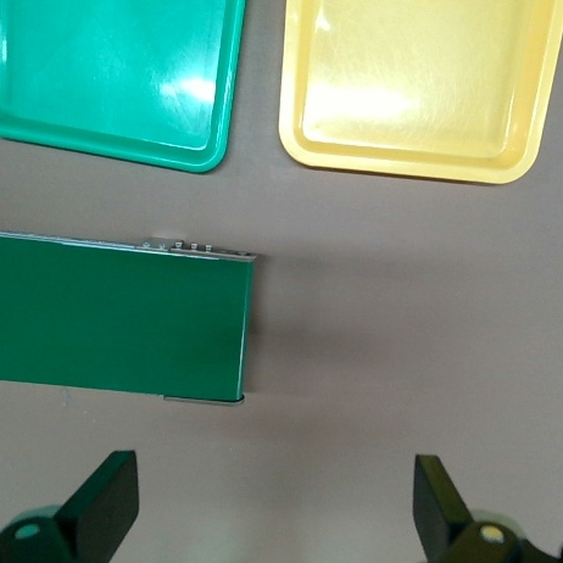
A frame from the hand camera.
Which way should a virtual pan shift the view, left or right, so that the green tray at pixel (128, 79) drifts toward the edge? right
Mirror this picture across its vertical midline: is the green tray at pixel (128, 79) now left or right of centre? right
